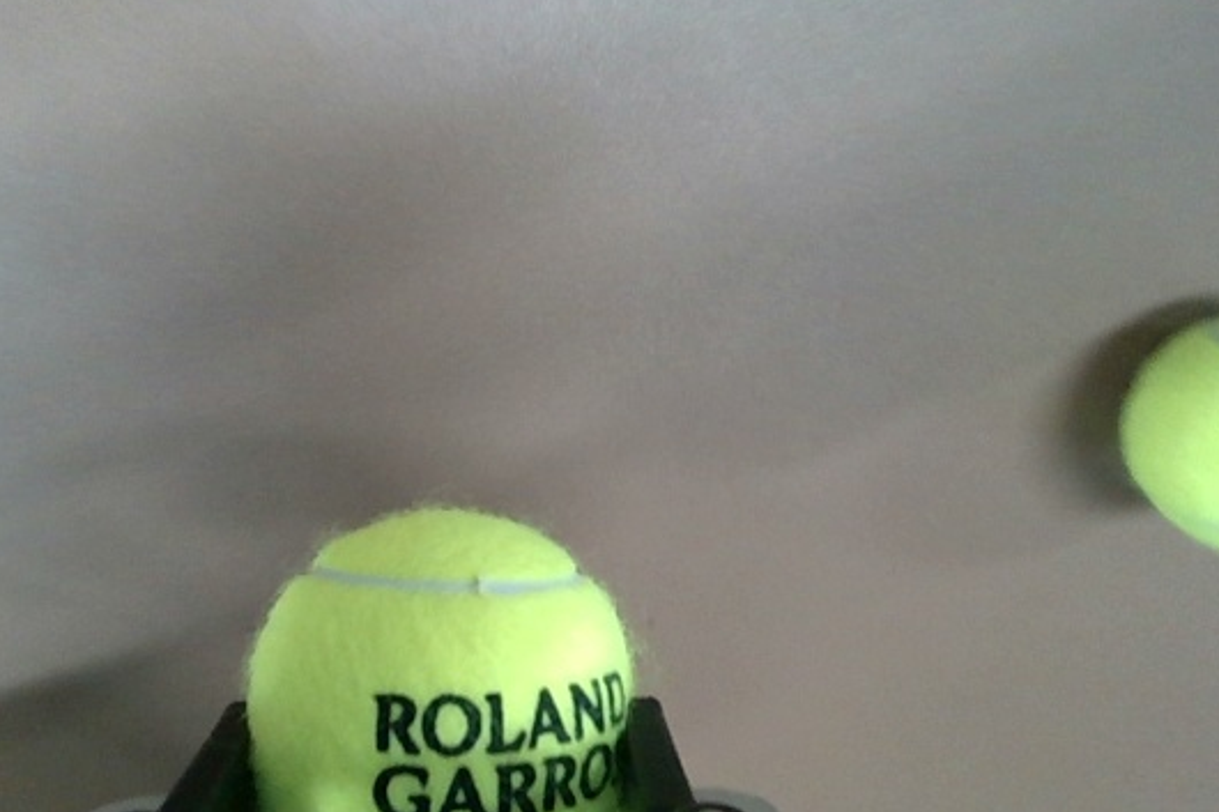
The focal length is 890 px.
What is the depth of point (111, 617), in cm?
28.8
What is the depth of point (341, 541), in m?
0.149
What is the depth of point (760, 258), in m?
0.247
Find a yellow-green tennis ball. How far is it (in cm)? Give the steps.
Position in the image: (1178, 403)
Edges: (1176, 336), (1176, 525)
Span in pixels = 525 − 336 = 189 px
Actual span ≈ 5.1 cm
Distance = focal length × actual span / span in pixels = 890 × 5.1 / 189 = 24.0 cm
